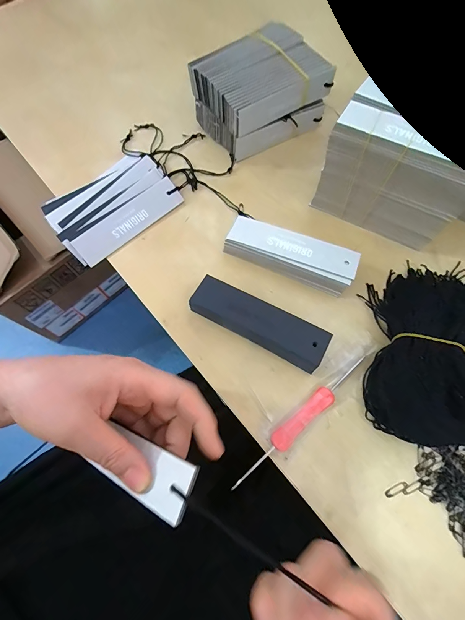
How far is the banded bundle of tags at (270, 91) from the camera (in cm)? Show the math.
Edges: (200, 126), (329, 62)
True size ≈ 17.1 cm
Size in pixels = √((329 − 200)² + (126 − 62)²) = 144 px
Focal length ≈ 310 px
Depth = focal length × true size ÷ size in pixels = 310 × 17.1 ÷ 144 = 36.8 cm
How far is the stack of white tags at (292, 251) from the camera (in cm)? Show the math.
Edges: (229, 231), (355, 276)
True size ≈ 13.4 cm
Size in pixels = √((355 − 229)² + (276 − 231)²) = 134 px
Depth = focal length × true size ÷ size in pixels = 310 × 13.4 ÷ 134 = 31.0 cm
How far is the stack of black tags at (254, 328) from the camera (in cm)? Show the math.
Edges: (195, 291), (324, 355)
True size ≈ 13.2 cm
Size in pixels = √((324 − 195)² + (355 − 291)²) = 144 px
Depth = focal length × true size ÷ size in pixels = 310 × 13.2 ÷ 144 = 28.4 cm
